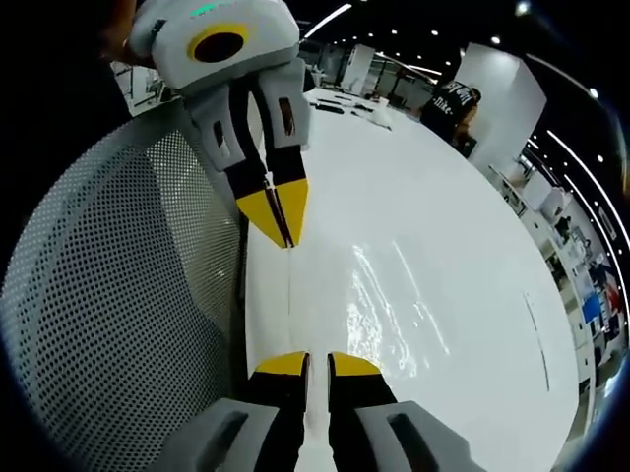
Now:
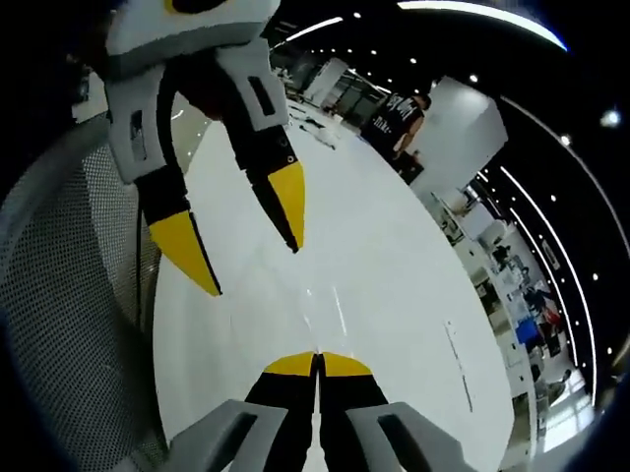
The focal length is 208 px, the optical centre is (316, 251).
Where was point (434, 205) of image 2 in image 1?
[494, 178]
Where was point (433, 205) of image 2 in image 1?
[493, 178]
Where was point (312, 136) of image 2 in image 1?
[365, 120]
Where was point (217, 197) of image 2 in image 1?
hidden
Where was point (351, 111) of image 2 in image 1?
[392, 94]
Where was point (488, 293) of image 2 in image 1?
[555, 269]
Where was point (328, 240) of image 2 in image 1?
[409, 213]
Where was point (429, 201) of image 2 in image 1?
[489, 174]
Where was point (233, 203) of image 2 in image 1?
[311, 184]
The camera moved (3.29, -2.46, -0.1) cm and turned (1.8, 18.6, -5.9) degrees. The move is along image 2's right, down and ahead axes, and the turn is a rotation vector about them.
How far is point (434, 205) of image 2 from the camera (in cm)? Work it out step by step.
Same point in image 1: (494, 178)
Lens distortion: too large to triangulate
Depth by eye ≈ 228.8 cm
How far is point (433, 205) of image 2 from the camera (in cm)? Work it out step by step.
Same point in image 1: (493, 178)
Lens distortion: too large to triangulate
Depth by eye ≈ 229.2 cm
